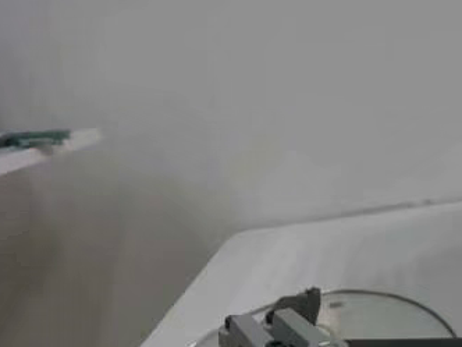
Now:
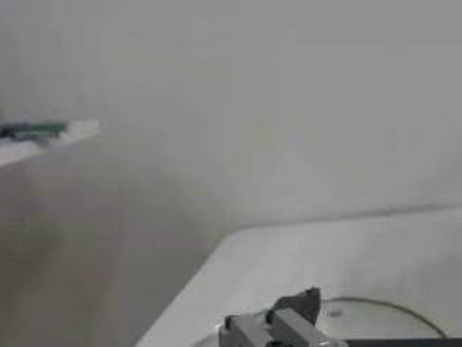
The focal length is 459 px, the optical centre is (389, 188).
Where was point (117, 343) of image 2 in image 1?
out of view
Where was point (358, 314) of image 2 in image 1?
[360, 304]
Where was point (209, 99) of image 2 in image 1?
[206, 103]
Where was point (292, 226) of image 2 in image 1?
[292, 225]
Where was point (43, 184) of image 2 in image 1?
[45, 192]
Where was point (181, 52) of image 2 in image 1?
[177, 57]
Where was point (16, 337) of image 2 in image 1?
[21, 346]
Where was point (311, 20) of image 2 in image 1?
[303, 21]
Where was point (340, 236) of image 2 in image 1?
[339, 232]
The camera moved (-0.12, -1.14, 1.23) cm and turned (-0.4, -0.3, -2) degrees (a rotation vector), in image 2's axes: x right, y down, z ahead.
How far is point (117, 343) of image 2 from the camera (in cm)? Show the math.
Match in image 1: out of view, so can't triangulate
Depth ≈ 81.3 cm
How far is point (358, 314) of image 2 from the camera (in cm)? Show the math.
Match in image 1: (360, 304)
Lens distortion: small
Without the rotation = (360, 304) rotated by (0.4, 0.3, 2) degrees = (358, 300)
Shift in y = 300 − 314 = -14 px
Pixels from centre = 300 − 188 = 112 px
Depth = (focal length × move down − pixels from centre × move ahead) / shift = (459 × (-1.14) − 112 × 1.23) / (-14) = (-523.26 − 137.76) / (-14) = -661.02 / (-14) = 47.2 cm
